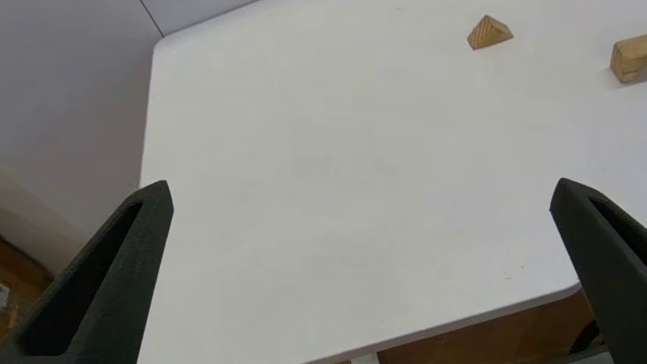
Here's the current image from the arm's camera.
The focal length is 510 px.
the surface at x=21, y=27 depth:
79.0 centimeters
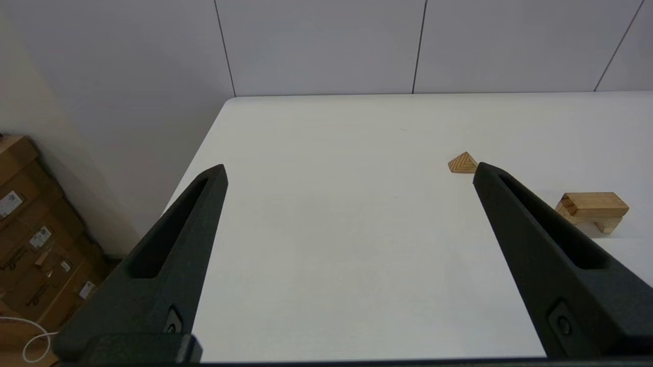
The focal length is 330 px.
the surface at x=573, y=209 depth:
39.9 centimeters
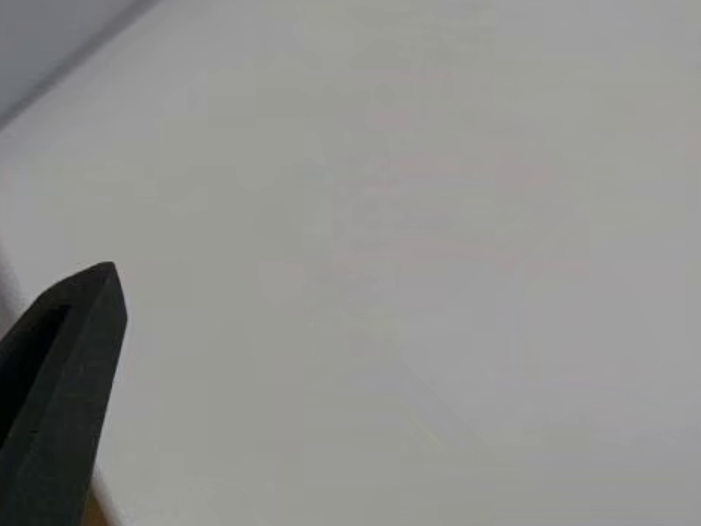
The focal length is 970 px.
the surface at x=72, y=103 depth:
71.2 centimeters
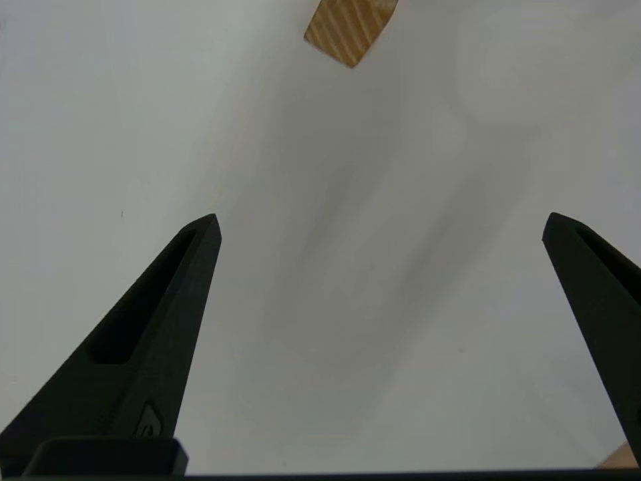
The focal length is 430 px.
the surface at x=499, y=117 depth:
19.4 centimeters
